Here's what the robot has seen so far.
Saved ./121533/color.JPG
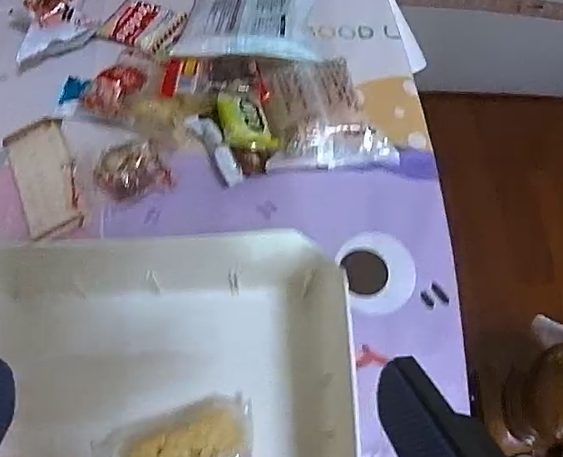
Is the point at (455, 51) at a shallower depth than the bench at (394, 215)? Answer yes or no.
no
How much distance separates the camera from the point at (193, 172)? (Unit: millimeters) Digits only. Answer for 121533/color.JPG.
426
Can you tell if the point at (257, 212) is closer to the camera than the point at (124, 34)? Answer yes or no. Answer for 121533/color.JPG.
yes
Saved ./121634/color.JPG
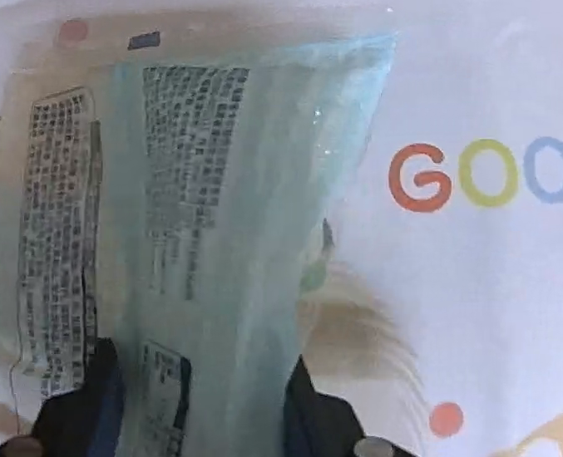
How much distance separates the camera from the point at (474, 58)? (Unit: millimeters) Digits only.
149
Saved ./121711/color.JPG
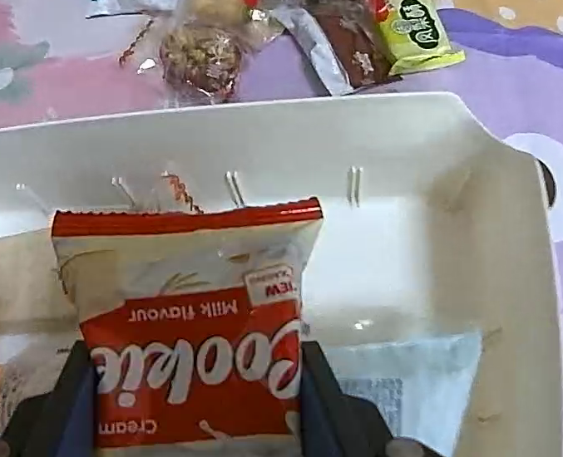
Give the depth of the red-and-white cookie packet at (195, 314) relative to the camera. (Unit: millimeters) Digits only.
110
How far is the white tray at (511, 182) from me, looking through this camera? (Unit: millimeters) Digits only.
192
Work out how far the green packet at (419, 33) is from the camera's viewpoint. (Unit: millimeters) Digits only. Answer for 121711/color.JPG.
284
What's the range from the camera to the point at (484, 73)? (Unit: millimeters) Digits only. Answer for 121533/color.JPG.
1263
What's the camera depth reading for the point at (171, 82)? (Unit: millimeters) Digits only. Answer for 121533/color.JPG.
410
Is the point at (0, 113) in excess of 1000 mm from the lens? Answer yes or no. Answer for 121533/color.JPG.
no
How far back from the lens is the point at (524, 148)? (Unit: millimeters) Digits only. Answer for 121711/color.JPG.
270
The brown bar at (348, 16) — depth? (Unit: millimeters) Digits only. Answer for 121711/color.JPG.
293
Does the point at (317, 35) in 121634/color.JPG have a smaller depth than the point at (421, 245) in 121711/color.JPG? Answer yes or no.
yes
